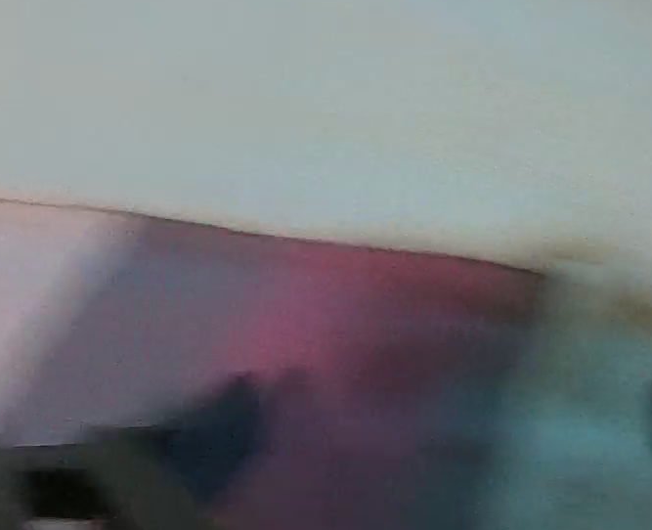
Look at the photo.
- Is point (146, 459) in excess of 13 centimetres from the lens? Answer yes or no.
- No
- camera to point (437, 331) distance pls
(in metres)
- 0.192 metres
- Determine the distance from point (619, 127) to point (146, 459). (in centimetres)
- 19.4 centimetres
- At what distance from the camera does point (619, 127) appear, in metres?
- 0.226 metres
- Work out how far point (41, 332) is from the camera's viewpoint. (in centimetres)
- 18.3 centimetres
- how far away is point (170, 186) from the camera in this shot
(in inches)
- 8.3 inches
